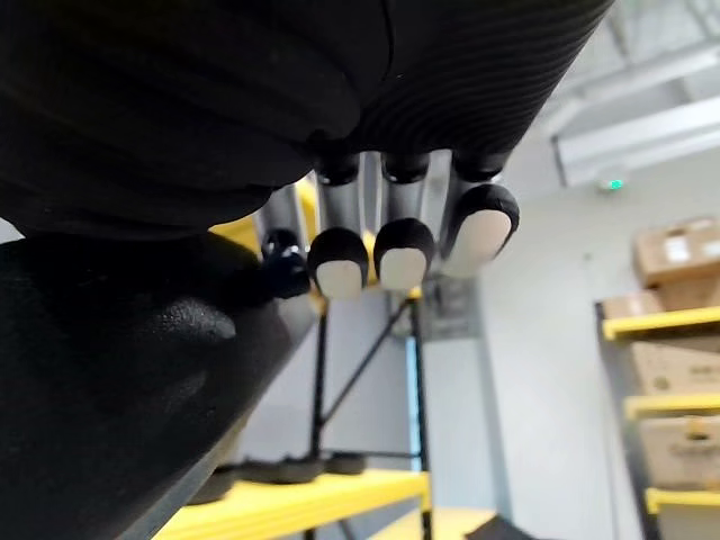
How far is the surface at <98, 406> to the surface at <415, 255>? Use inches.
3.8 in
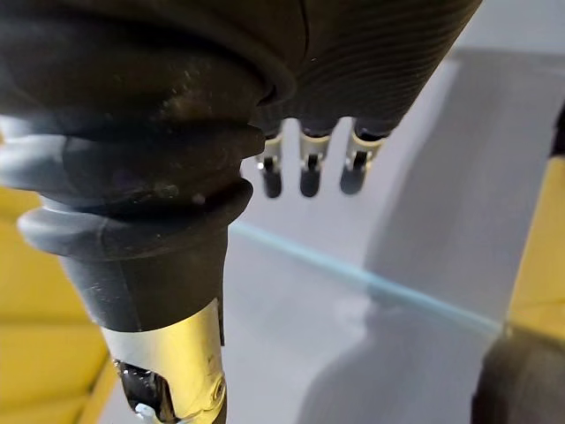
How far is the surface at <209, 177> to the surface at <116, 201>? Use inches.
0.8 in
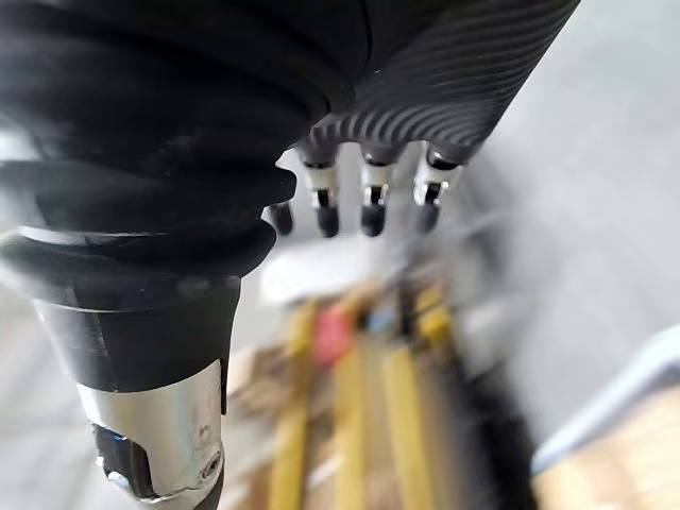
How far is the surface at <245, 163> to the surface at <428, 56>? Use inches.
1.7 in
